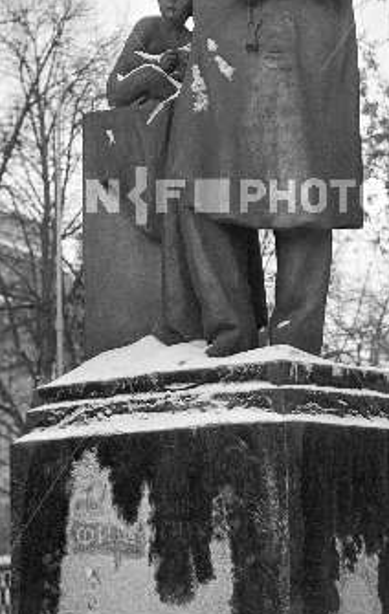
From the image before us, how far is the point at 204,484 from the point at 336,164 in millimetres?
1345

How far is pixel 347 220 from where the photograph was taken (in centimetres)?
602

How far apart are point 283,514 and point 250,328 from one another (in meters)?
1.00

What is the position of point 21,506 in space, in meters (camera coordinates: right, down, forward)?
(-0.67, 0.77, 6.16)

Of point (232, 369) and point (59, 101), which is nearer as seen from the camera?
point (232, 369)

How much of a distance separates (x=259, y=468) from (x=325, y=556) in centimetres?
40

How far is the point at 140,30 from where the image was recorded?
695 centimetres

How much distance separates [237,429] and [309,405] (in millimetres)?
276

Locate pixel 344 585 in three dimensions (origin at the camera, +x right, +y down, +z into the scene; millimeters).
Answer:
(525, 977, 5588)

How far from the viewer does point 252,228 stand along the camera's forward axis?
6.22m

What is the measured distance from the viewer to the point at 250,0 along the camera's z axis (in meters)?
5.92

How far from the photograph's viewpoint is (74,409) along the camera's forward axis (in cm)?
610

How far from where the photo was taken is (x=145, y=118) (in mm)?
6552

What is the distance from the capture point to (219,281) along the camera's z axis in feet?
20.1

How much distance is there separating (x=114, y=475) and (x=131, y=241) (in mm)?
1197

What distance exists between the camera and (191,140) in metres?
6.11

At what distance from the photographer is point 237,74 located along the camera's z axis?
5.95 m

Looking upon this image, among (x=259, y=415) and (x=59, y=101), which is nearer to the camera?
(x=259, y=415)

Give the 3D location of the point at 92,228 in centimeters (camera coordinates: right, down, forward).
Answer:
(-43, -34, 671)

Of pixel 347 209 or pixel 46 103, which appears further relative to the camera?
pixel 46 103

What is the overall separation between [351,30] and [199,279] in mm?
1161
